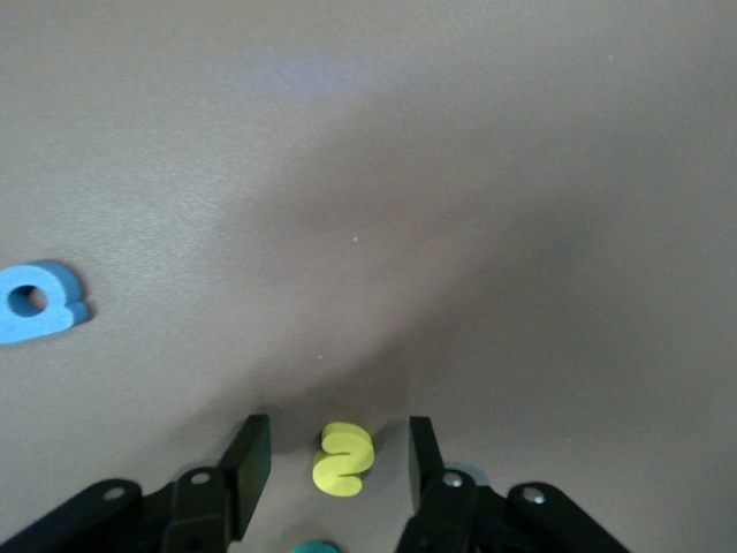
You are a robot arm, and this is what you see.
Check whether the distance from the camera to the spot at pixel (x=578, y=103) is below 7.7 cm. Return JSON. Answer: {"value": false}
Range to the spot at pixel (x=157, y=264) in centimetres? A rough figure will do. Return JSON. Answer: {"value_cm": 15}
Give me the range from the camera to the spot at pixel (x=46, y=204). (in centimetres) A rough figure will do. Return JSON. Answer: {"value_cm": 14}
